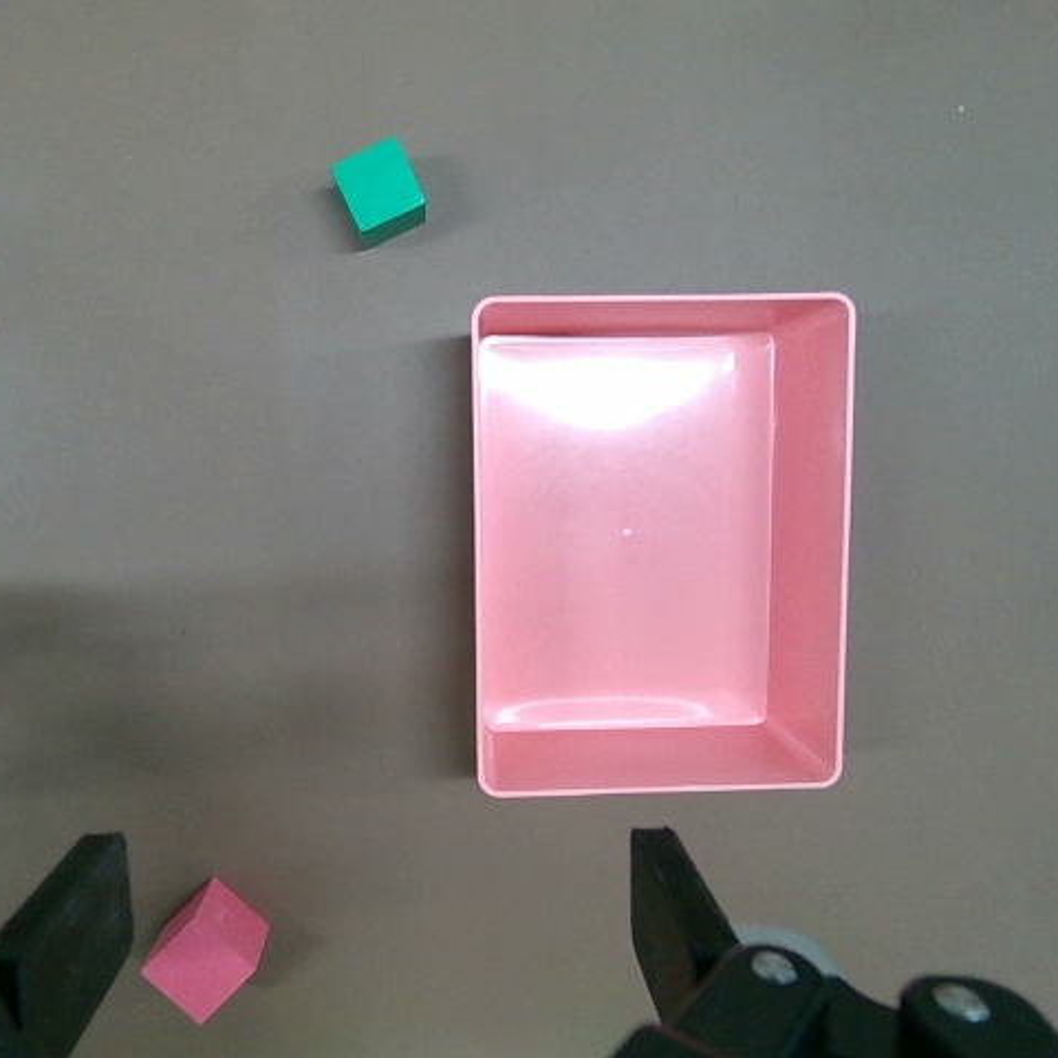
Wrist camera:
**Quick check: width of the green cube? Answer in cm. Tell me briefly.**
That'd be about 5.1 cm.

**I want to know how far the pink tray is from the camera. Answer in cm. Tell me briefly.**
About 59.3 cm from the camera.

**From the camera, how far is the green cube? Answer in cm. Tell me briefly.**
Close to 57.0 cm.

